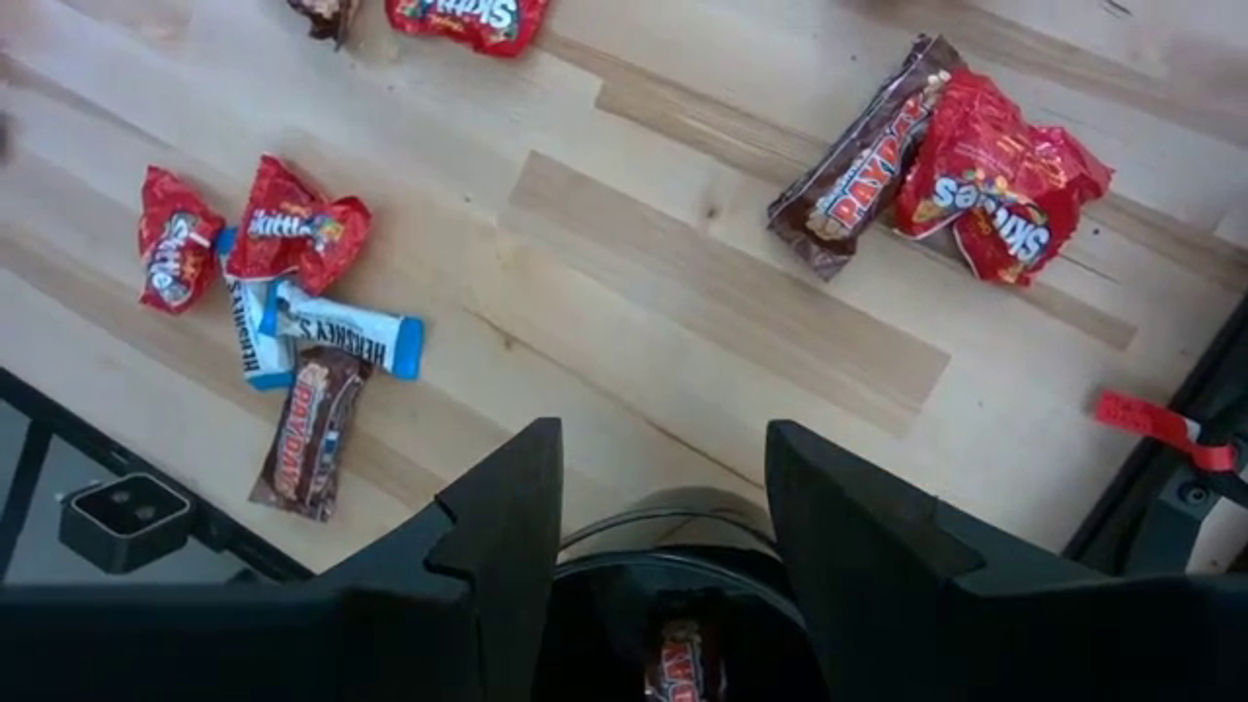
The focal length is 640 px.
<question>The red packet at (180, 225) — real length? Measure in millimetres. Answer in JSON.</question>
<answer>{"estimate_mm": 73}</answer>
<question>Now determine: the dark brown packet at (804, 223) or the red packet at (180, 225), which is farther from the camera? Answer in JSON.</question>
<answer>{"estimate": "red packet"}</answer>
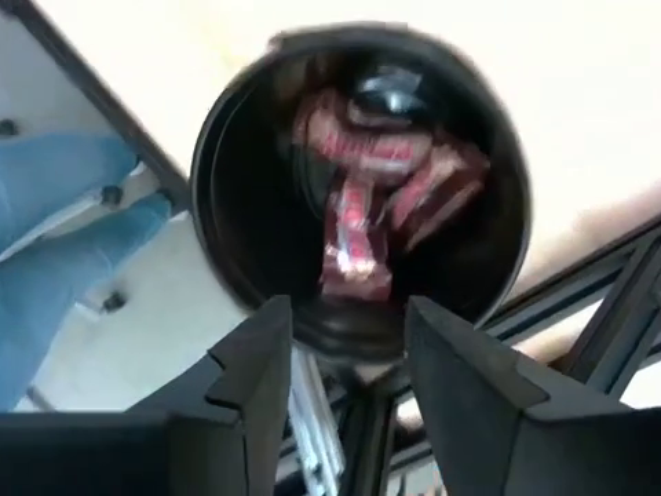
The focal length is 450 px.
<question>The dark brown candy bar at (357, 277) — real length? Measure in millimetres. Answer in JSON.</question>
<answer>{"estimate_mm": 69}</answer>
